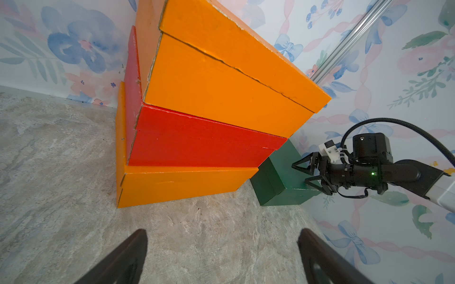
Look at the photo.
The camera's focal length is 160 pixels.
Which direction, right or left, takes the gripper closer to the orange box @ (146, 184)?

left

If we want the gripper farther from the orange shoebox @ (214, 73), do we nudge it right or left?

right

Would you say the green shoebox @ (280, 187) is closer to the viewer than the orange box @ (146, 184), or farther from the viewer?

farther

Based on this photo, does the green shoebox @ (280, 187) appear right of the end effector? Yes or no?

yes

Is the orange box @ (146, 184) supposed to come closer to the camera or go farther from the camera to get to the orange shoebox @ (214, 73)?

closer

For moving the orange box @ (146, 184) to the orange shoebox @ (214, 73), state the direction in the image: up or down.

up

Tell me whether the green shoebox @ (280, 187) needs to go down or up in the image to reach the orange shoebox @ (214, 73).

up

